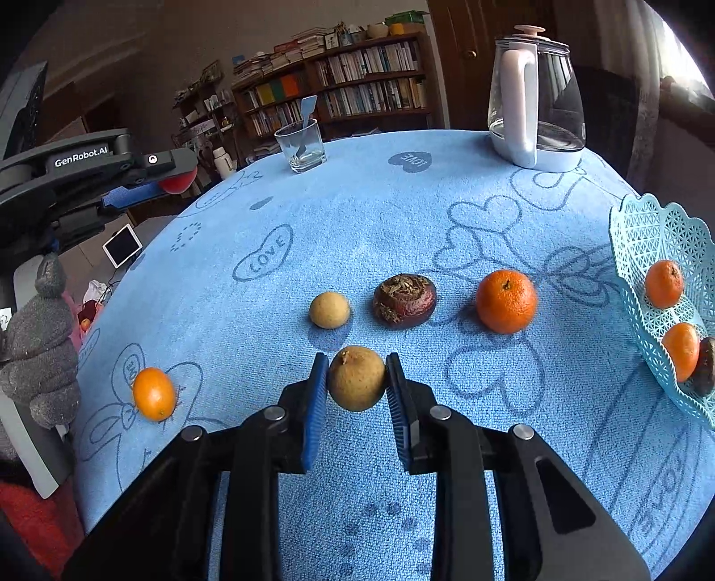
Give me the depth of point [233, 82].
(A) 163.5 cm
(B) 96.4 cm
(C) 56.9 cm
A
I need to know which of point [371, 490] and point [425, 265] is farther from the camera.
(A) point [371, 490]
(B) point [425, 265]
B
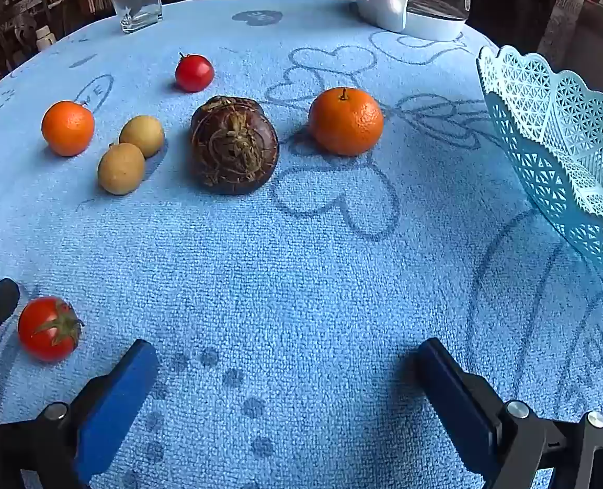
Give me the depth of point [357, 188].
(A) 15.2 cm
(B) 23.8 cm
A
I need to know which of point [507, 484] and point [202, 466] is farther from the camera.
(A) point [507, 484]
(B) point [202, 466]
B
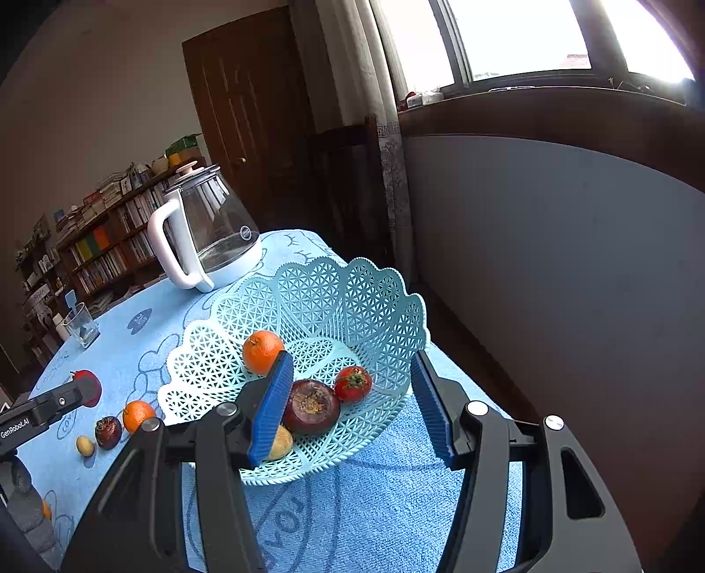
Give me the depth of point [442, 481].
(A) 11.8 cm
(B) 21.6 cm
A
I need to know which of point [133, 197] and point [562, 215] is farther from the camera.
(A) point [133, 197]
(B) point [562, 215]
A
